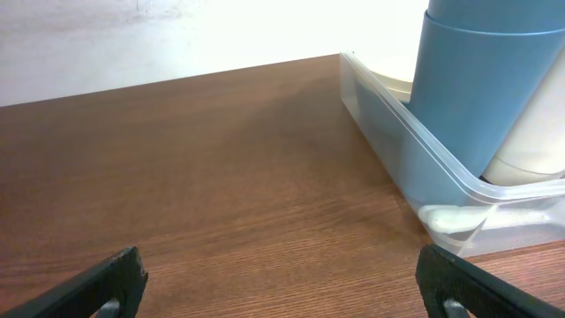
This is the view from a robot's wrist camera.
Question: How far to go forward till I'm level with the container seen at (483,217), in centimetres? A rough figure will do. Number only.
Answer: 9

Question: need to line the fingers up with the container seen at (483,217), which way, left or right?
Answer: right

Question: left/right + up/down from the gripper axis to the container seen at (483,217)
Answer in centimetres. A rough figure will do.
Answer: 14 right, then 5 down

